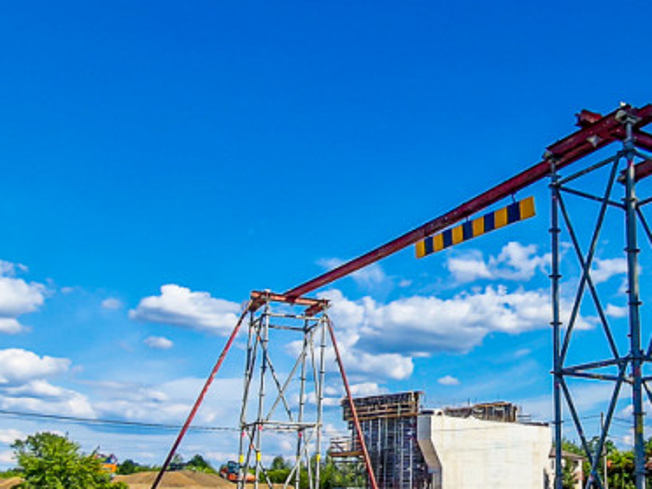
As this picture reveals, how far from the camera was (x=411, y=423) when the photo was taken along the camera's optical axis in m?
54.3

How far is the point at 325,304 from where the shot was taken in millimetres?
18675

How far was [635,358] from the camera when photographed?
669 centimetres

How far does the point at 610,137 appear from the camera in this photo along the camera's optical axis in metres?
7.83

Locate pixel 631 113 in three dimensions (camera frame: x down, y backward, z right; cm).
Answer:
(-129, -732, 294)

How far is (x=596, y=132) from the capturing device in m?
7.80

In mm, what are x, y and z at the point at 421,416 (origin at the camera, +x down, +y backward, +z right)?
(10483, -47715, 5850)

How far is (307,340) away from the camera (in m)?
19.0

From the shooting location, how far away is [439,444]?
4676 centimetres

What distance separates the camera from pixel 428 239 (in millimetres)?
14930

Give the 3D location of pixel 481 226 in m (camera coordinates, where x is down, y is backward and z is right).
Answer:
(-0.29, -13.06, 2.60)

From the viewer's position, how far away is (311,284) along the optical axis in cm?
1869
